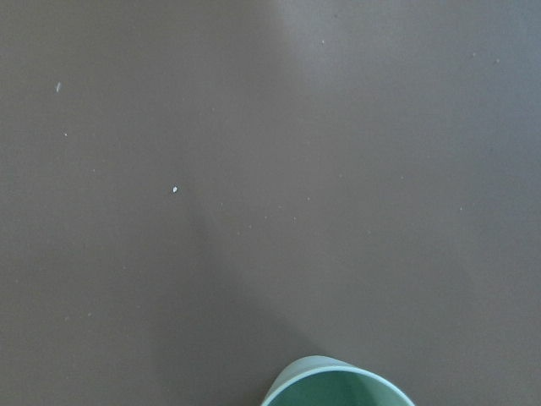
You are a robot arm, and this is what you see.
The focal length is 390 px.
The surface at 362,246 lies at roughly 267 millimeters from the camera.
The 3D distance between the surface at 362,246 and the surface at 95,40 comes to 252 millimeters.
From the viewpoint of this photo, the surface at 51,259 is 266 millimeters away.
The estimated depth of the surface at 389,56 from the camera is 296 millimeters.
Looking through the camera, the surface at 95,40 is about 300 millimeters away.
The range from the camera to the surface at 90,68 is 295 millimeters.
